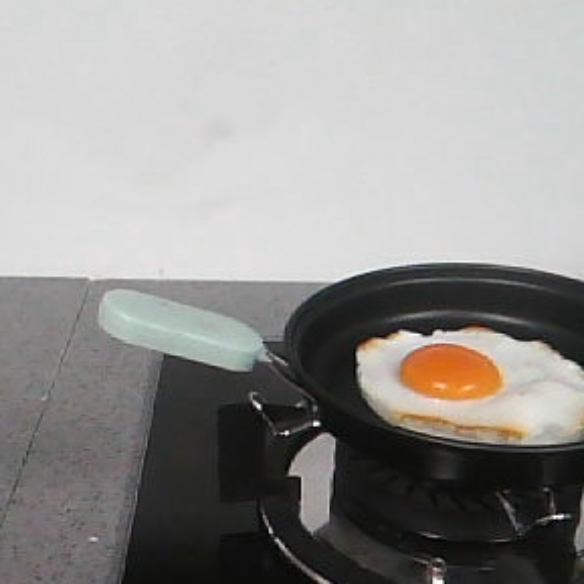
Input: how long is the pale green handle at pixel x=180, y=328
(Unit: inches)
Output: 2.6 inches
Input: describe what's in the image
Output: A black frying pan with a pale green handle sits on a gas stove with a fried egg in it, next to a grey speckled counter and a plain white wall.
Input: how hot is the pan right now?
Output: Can't tell the pan's temperature from a photo.
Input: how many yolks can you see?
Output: just one
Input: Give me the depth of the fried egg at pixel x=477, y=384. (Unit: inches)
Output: 16.2 inches
